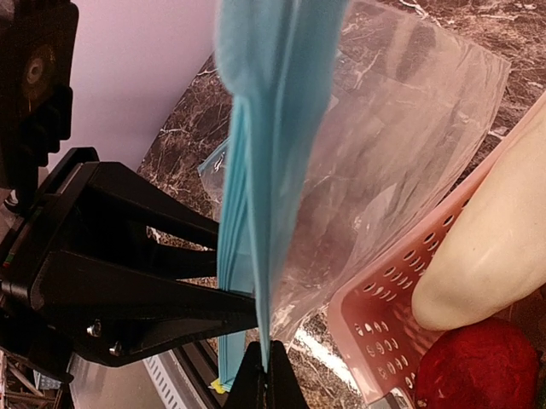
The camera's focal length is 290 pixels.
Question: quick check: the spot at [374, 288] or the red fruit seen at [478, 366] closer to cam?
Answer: The red fruit seen at [478, 366]

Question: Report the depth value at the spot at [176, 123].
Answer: Approx. 60.5 centimetres

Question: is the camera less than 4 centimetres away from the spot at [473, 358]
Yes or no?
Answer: No

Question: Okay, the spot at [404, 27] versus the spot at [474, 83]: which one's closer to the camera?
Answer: The spot at [474, 83]

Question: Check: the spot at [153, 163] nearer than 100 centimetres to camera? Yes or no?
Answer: Yes

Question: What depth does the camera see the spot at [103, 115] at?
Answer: Approx. 59.8 centimetres

